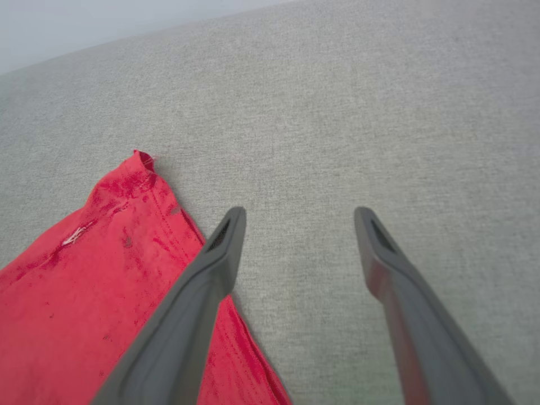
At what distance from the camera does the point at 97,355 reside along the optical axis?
171 millimetres

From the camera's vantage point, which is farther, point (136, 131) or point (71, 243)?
point (136, 131)

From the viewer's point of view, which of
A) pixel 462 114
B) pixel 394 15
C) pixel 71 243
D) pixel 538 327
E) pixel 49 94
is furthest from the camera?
pixel 49 94

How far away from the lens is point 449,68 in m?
0.204

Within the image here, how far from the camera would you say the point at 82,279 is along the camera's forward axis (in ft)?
0.649

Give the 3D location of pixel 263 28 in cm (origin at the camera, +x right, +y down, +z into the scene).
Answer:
(-0.7, -18.8, 29.7)

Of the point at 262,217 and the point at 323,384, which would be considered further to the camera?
the point at 262,217

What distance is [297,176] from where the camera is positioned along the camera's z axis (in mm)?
192

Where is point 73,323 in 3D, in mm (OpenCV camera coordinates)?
(-125, 77, 185)

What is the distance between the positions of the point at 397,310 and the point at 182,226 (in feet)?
0.507

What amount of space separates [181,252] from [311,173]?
0.329 feet

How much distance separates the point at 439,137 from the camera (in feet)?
0.588

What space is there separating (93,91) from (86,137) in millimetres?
77

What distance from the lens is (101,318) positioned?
7.14 inches

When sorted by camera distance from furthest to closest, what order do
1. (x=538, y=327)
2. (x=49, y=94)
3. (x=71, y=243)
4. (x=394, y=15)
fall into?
(x=49, y=94) > (x=394, y=15) > (x=71, y=243) > (x=538, y=327)

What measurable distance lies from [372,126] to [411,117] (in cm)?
2.9

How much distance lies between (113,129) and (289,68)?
0.171 m

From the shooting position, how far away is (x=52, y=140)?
11.31 inches

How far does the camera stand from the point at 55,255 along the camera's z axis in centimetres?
21.2

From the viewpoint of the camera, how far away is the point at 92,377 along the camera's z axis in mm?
166

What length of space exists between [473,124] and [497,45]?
0.306 ft

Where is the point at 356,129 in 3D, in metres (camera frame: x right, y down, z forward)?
(0.063, -0.054, 0.197)

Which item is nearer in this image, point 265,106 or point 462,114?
point 462,114
